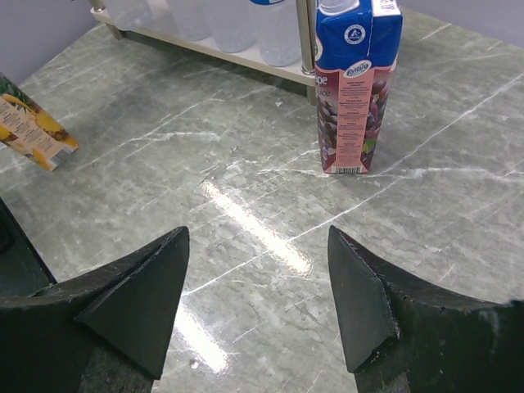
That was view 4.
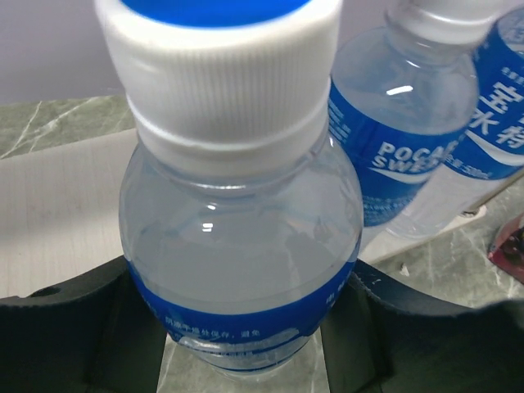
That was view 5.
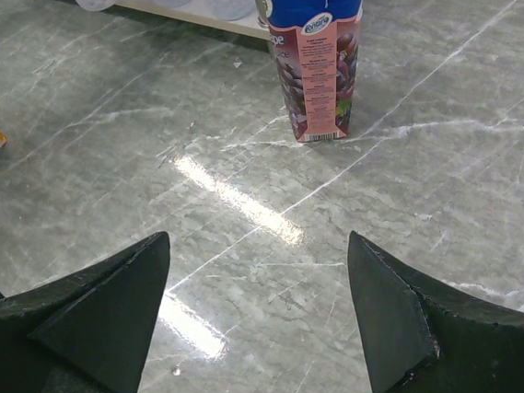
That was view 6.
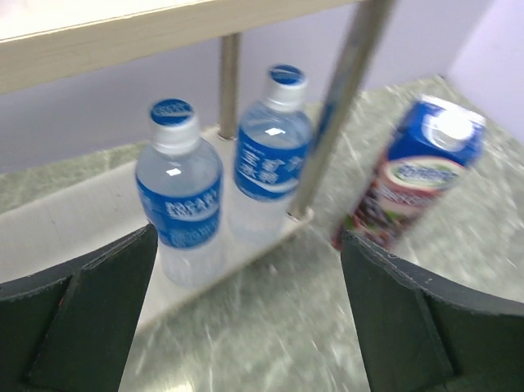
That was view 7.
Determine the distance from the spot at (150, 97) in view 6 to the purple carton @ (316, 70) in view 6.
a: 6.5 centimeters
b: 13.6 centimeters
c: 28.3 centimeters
c

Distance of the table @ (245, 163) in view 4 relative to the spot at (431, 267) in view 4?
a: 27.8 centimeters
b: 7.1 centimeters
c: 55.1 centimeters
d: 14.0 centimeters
a

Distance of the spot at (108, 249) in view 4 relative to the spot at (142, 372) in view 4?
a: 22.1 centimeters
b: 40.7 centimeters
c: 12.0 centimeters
b

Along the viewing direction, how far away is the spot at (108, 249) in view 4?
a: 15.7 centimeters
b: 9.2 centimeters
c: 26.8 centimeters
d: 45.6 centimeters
d

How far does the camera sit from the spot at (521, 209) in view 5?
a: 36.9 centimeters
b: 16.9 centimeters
a

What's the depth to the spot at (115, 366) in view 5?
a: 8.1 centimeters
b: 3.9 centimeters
a

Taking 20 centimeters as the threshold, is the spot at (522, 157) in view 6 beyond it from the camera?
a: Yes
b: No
a

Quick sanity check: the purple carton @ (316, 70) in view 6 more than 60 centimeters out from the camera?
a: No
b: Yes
a

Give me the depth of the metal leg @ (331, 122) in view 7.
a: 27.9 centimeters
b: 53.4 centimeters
a

